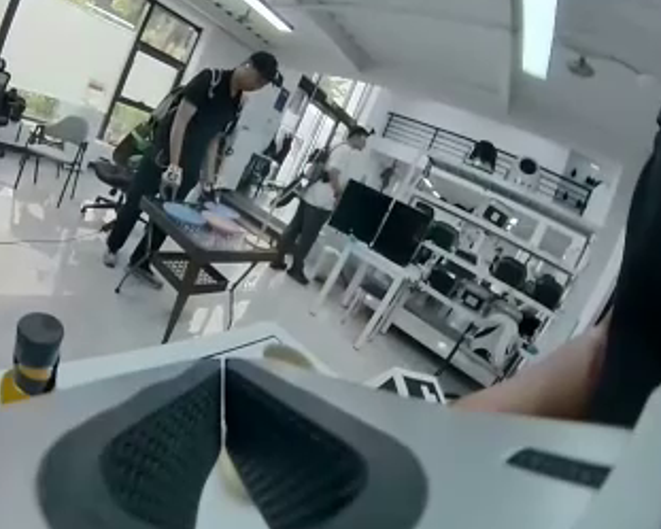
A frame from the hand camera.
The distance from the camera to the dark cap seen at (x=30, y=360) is 0.16 m.
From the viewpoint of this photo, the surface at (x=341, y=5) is 2.48 m away.
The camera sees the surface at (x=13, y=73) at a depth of 2.04 m.
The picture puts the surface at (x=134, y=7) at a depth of 2.75 m.
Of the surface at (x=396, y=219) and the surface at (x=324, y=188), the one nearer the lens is the surface at (x=396, y=219).
